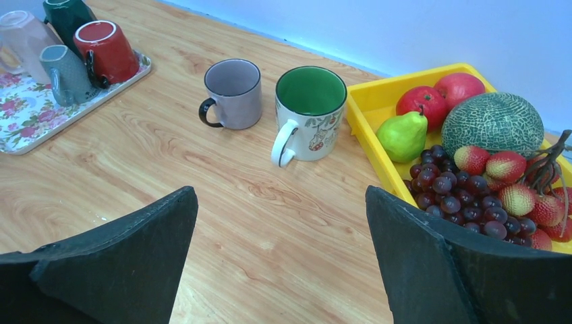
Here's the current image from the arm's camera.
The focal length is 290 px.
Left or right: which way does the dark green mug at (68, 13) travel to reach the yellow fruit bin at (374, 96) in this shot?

right

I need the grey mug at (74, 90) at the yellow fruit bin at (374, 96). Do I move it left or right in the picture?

right

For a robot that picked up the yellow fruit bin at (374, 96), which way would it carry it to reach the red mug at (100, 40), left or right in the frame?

left

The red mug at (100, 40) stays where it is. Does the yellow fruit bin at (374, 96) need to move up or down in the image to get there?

up

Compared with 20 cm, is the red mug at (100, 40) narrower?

yes

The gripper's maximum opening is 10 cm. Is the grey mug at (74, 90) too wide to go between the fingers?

no

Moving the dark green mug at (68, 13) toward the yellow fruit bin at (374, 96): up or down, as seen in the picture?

down

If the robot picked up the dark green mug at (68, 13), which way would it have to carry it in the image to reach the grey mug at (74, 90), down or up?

down

